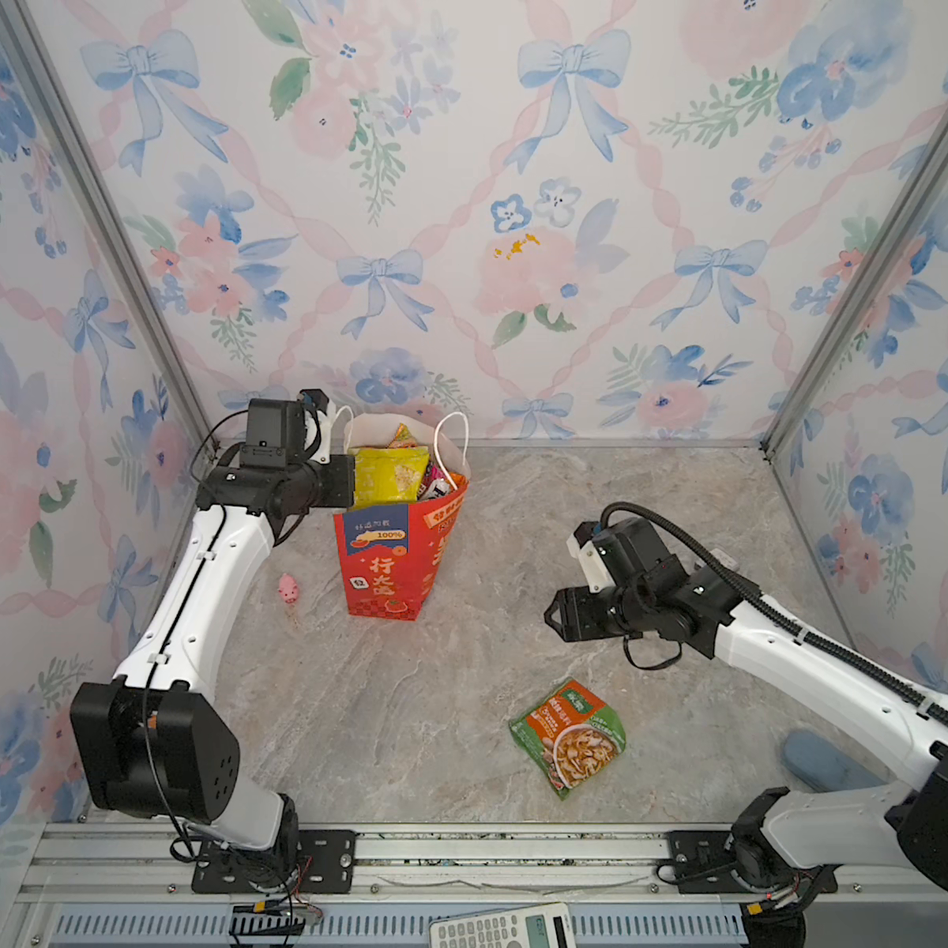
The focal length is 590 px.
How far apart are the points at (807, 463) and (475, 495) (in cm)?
66.7
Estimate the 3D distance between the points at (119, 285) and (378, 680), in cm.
75.4
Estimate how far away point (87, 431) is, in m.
0.87
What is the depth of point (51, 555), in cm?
78.3
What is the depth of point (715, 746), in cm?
85.5
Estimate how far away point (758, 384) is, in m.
1.16
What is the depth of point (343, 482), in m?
0.73
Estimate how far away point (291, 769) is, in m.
0.83
